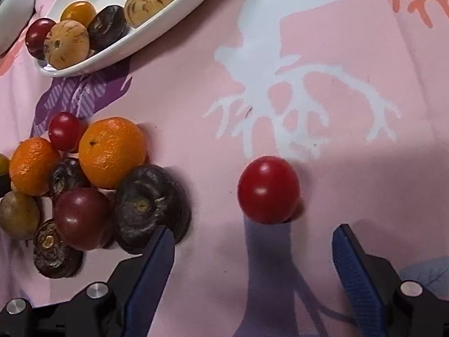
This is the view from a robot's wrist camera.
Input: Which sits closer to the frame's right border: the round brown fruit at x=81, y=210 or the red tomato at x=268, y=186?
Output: the red tomato
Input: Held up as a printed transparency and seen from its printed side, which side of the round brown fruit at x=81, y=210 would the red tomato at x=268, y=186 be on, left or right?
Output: right
